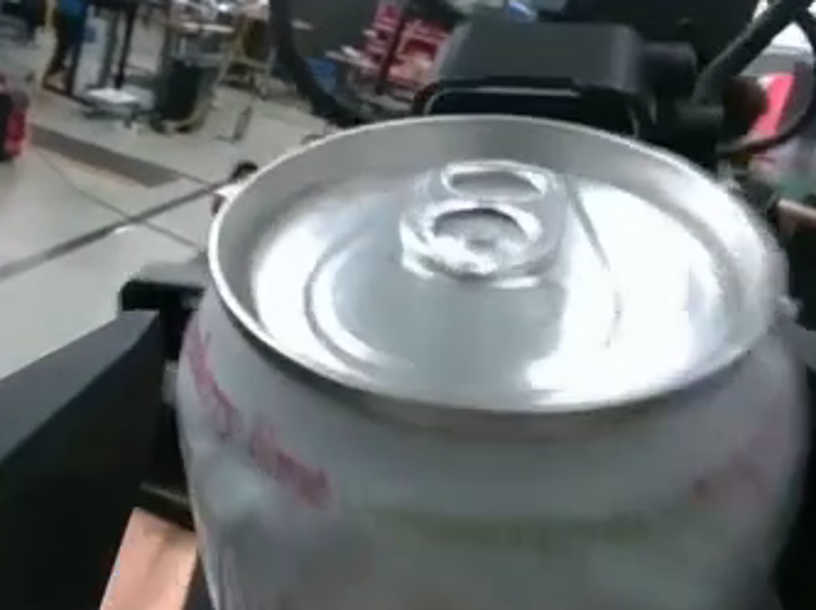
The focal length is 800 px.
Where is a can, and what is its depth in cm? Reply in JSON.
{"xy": [491, 388], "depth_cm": 6.6}
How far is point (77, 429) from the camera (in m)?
0.08
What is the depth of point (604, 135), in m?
0.09
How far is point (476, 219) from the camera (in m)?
0.08
